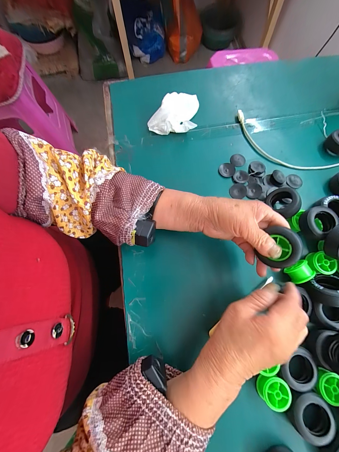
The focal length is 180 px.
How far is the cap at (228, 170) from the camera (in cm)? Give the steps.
Opposite edges: (218, 170), (235, 170)
Physical size ≈ 3.1 cm
Size in pixels = 235 - 218 = 17 px
Distance = focal length * physical size / size in pixels = 180 * 3.1 / 17 = 32.8 cm
